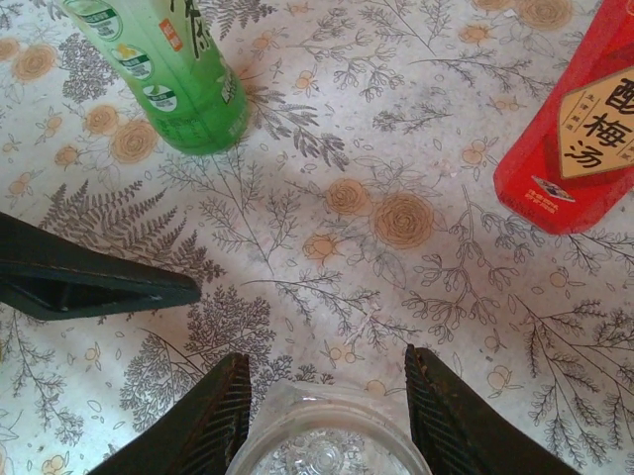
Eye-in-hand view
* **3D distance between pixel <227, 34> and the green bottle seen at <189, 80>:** 13.2 centimeters
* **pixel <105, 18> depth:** 17.2 centimeters
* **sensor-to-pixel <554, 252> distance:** 22.9 centimeters
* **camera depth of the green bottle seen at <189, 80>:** 22.2 centimeters
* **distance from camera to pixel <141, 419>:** 22.9 centimeters
